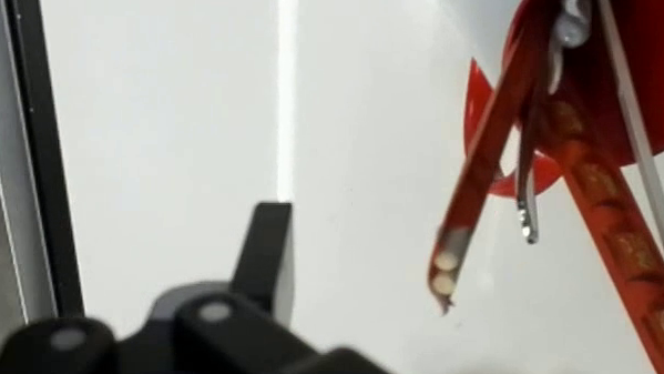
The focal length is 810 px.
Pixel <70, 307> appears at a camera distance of 18.9 inches.
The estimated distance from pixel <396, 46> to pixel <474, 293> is 6.3 inches.
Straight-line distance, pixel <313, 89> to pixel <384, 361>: 7.1 inches.
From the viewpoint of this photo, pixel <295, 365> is 3.9 inches away.
